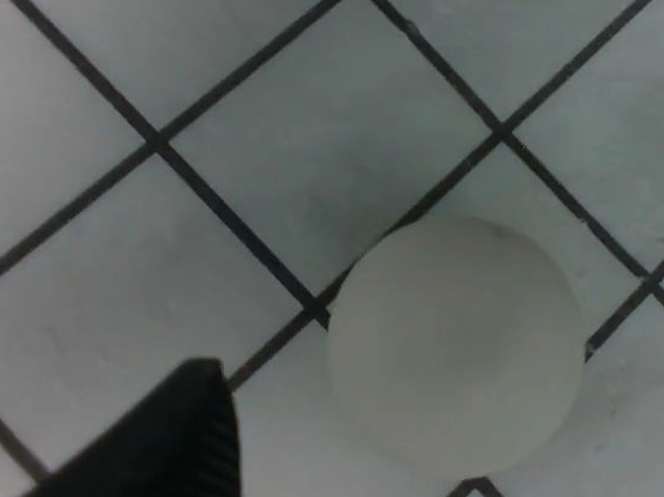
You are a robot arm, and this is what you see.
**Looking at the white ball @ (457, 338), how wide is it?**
approx. 3.8 centimeters

